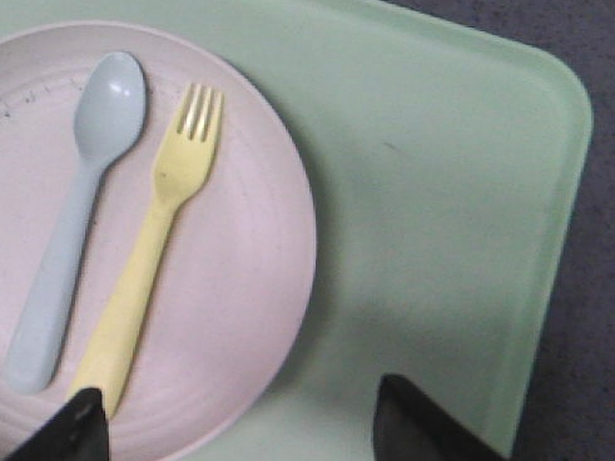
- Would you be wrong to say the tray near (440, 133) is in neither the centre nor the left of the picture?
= no
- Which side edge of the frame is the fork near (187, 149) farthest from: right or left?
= right
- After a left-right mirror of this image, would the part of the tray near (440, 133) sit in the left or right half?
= left
